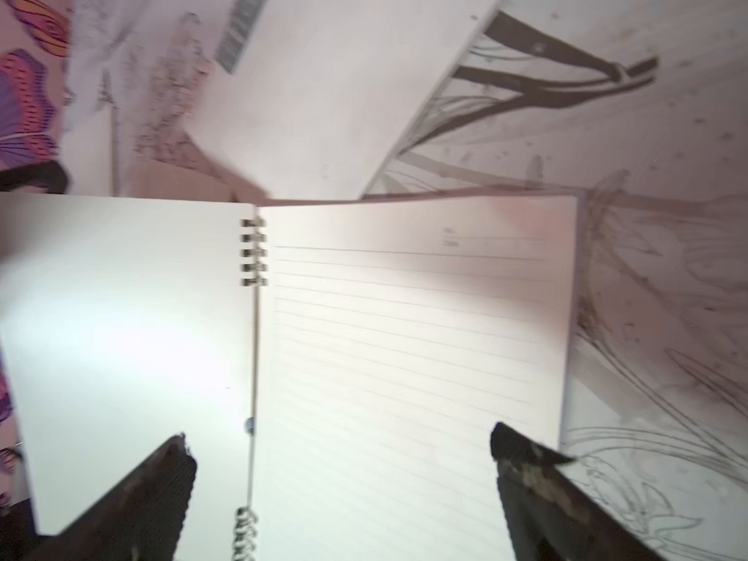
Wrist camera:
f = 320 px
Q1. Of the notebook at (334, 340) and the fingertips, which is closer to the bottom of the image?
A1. the fingertips

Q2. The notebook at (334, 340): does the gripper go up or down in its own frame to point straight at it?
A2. down

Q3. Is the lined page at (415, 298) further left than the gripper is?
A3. no

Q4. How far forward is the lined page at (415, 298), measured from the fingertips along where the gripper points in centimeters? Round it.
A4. ~8 cm

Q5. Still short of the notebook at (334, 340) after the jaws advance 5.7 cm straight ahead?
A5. yes

